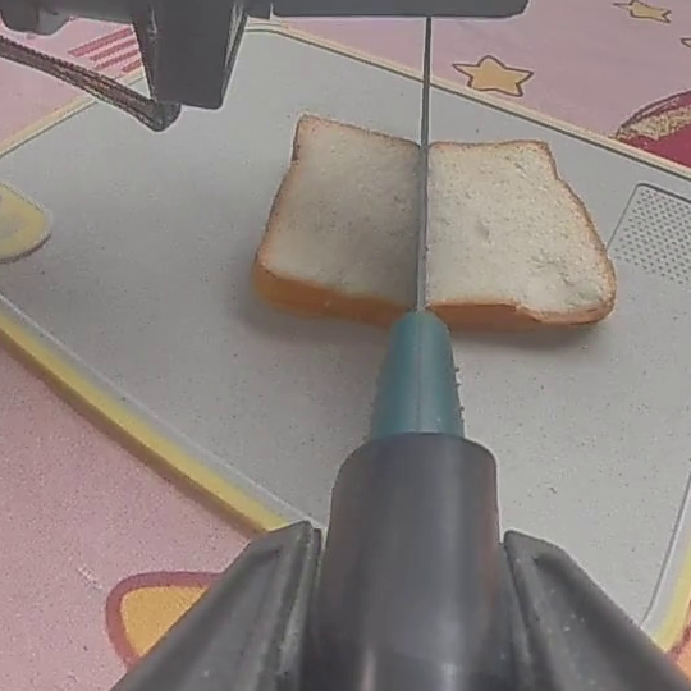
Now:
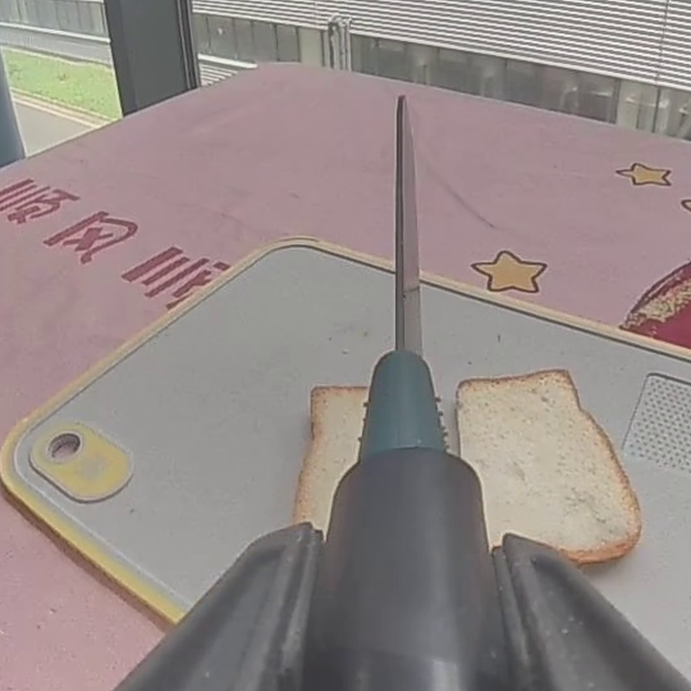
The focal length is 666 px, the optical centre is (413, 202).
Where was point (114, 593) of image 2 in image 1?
[11, 356]
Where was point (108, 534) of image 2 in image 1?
[13, 294]
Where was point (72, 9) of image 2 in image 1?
out of view
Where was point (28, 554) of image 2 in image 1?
out of view
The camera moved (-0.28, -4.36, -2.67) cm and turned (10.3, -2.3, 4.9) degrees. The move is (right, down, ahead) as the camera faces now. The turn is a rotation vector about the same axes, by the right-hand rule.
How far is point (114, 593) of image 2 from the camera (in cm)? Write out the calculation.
Same point in image 1: (11, 356)
Lens distortion: too large to triangulate
Depth by eye ≈ 18.1 cm
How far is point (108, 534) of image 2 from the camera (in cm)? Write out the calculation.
Same point in image 1: (13, 294)
Lens distortion: too large to triangulate
Depth by eye ≈ 19.6 cm
